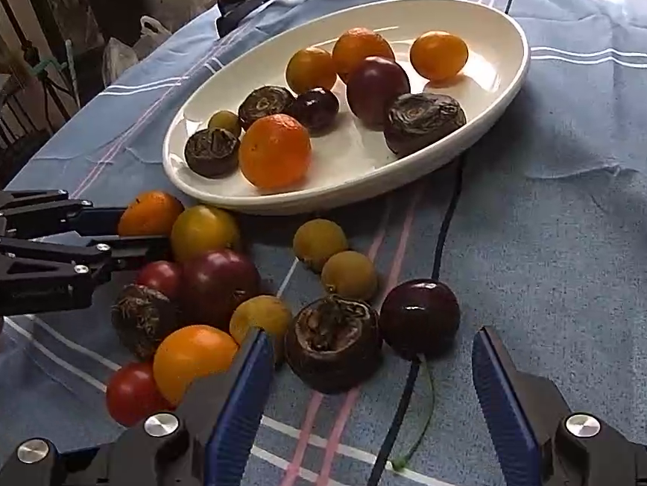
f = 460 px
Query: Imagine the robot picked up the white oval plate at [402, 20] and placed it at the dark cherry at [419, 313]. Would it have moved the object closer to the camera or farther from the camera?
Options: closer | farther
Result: closer
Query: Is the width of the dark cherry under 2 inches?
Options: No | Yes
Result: Yes
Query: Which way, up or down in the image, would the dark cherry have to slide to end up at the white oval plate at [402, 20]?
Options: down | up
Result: up
